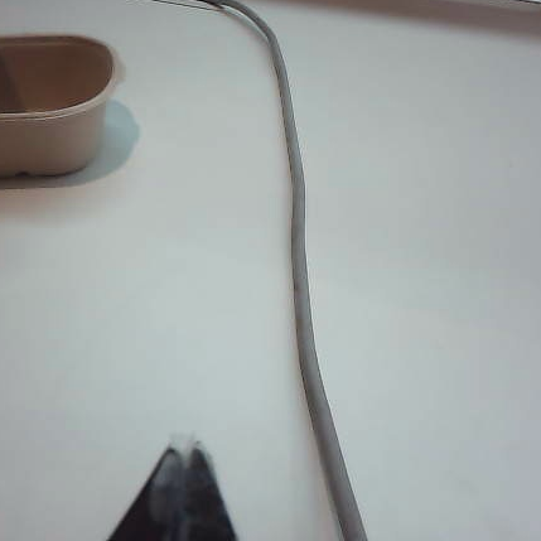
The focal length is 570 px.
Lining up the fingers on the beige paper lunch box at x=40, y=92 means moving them 12.0 cm to the left and 1.4 cm up.
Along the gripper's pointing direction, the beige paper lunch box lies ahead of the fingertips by 31.3 cm.
